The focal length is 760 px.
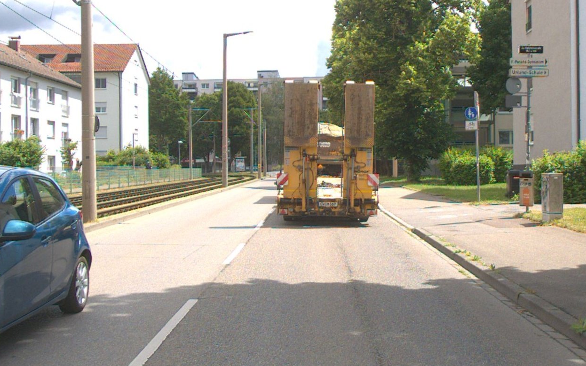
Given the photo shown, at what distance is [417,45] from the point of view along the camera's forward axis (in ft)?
156

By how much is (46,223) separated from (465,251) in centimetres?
790

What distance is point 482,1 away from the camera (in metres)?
50.4

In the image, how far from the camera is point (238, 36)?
163ft

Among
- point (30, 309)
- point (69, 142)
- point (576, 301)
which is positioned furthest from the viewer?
point (69, 142)

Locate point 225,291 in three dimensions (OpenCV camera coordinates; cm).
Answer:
(-80, 124, 920)

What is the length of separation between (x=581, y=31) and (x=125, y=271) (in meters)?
23.8

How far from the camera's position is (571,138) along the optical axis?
2954 centimetres

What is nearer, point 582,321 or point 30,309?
point 30,309

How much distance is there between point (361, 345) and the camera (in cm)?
655

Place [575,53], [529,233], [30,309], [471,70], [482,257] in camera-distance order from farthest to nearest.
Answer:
1. [471,70]
2. [575,53]
3. [529,233]
4. [482,257]
5. [30,309]

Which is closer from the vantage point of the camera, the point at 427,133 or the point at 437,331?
the point at 437,331

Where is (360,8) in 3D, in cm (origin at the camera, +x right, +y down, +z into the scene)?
(469, -1155, 5240)

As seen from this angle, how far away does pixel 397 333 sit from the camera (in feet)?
22.9

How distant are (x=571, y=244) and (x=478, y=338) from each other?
267 inches

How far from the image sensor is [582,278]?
9376 mm

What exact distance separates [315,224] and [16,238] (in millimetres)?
13602

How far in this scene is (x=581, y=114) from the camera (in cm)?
2931

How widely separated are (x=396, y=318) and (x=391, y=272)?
10.7ft

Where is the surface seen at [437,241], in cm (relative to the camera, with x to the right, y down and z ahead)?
(282, 109, 1476)

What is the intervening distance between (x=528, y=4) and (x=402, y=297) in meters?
30.0

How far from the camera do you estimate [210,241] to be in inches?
596

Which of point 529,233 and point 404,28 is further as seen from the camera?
point 404,28
